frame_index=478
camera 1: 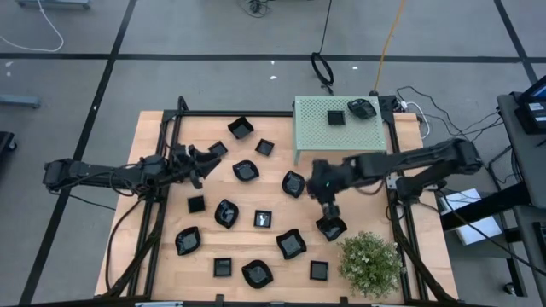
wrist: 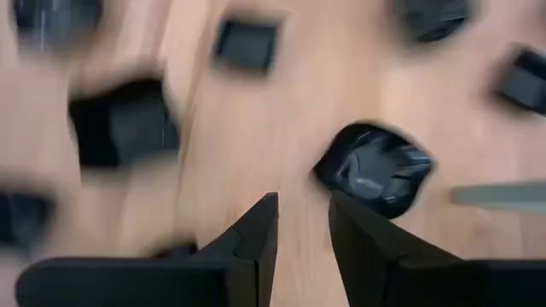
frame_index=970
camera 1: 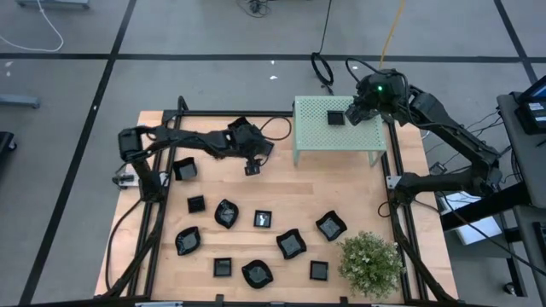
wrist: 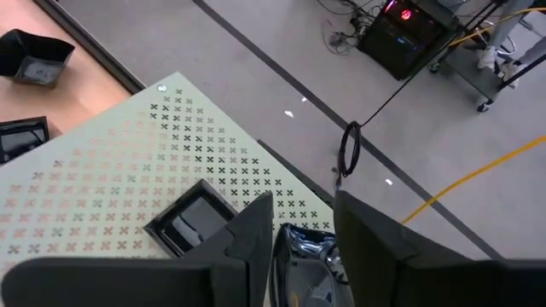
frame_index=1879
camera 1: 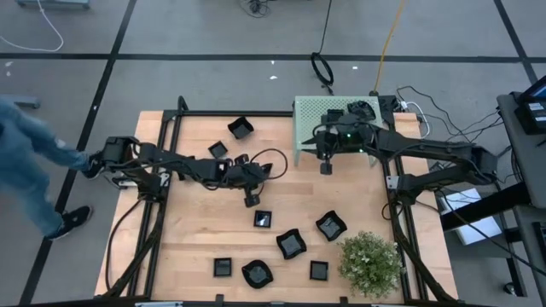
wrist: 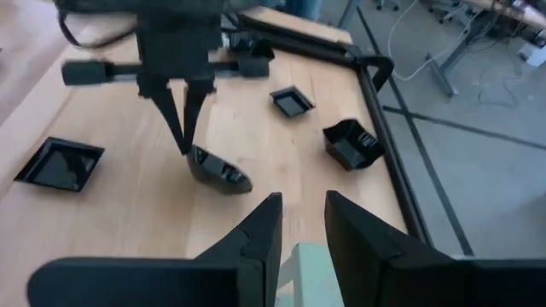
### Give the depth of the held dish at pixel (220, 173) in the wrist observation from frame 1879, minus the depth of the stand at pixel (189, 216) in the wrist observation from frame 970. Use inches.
2.6

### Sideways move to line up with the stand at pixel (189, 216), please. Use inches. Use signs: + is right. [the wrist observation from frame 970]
-3.2

